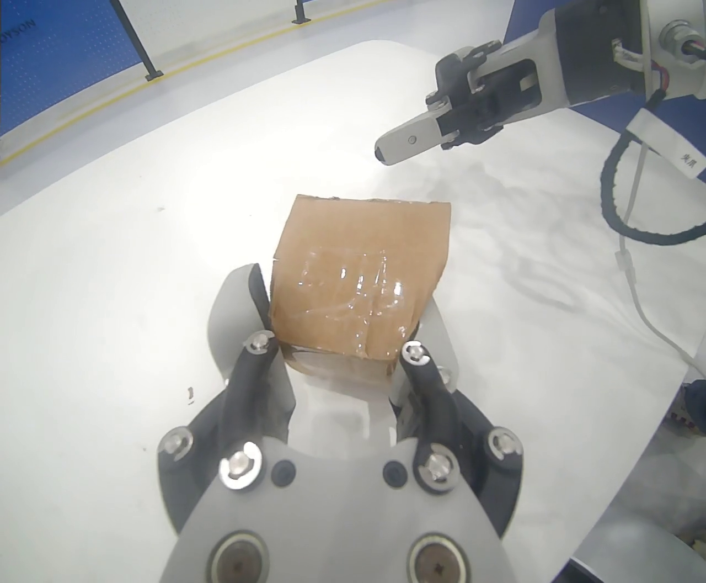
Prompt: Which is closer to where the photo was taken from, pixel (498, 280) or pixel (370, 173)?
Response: pixel (498, 280)

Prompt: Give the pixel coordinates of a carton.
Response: (359, 266)

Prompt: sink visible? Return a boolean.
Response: false

